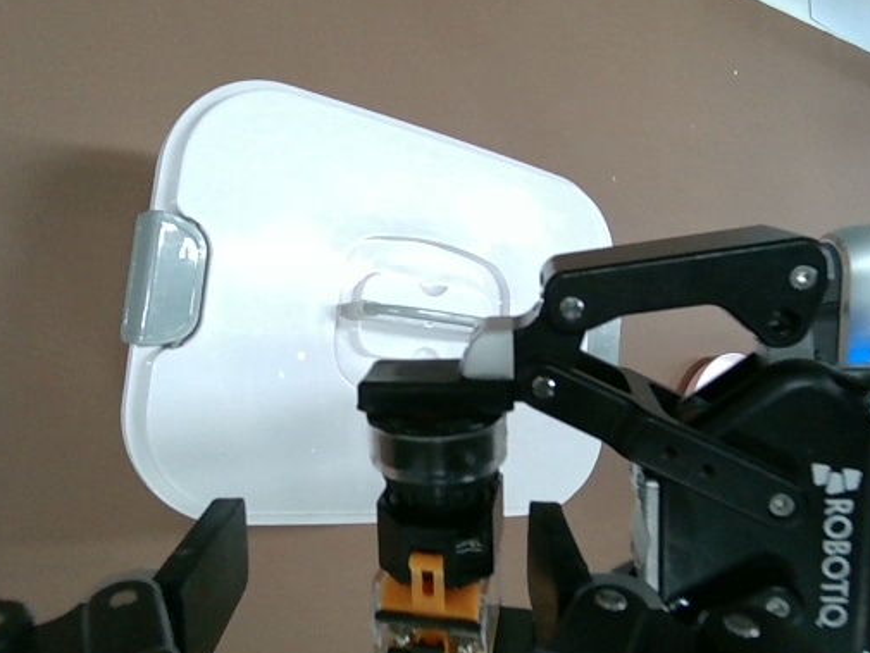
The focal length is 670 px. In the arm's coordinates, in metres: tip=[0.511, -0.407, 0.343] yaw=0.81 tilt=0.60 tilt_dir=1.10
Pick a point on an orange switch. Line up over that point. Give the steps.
Orange switch: at (429, 543)
Going straight down, the gripper lands at: (385, 552)
Offset right in the picture ≈ 0.006 m
Offset up in the picture ≈ 0.003 m
Picture right, in the arm's axes = (cos(yaw), sin(yaw)) = (cos(0.81), sin(0.81)) = (0.689, 0.724)
Picture up, in the arm's axes = (-sin(yaw), cos(yaw)) = (-0.724, 0.689)
Move = offset right × picture right + offset up × picture up = 0.006 × (0.689, 0.724) + 0.003 × (-0.724, 0.689) = (0.002, 0.006) m
Goal = tip + move = (0.511, -0.407) + (0.002, 0.006) = (0.513, -0.401) m
Length of the move = √(0.002² + 0.006²) = 0.006 m
Lined up already (within 0.02 m)? 0.006 < 0.02, so yes
